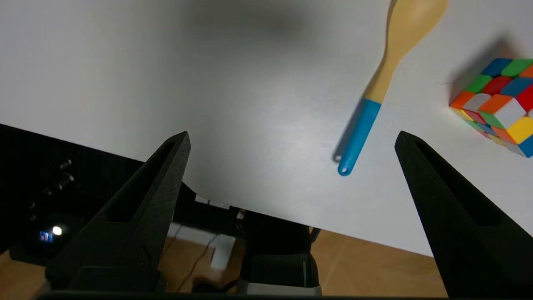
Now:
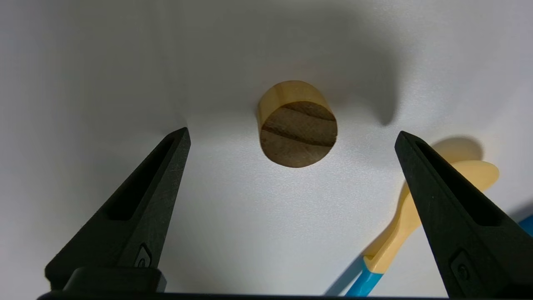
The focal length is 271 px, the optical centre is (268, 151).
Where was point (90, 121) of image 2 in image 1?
out of view
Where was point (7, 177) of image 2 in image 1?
out of view
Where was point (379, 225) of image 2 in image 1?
[373, 64]
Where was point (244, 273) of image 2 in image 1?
[271, 114]
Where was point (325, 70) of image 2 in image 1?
out of view
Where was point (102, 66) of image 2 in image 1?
out of view
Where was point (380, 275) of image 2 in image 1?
[379, 105]
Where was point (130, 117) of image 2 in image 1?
out of view
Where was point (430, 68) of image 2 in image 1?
out of view
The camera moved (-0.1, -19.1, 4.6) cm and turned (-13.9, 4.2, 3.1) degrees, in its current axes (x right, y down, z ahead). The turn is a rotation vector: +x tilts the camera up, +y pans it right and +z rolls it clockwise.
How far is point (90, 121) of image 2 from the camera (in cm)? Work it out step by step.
Match in image 1: out of view, so can't triangulate
Depth by eye: about 11.8 cm
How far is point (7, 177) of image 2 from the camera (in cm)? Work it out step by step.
Match in image 1: out of view, so can't triangulate
Depth by eye: about 13.4 cm
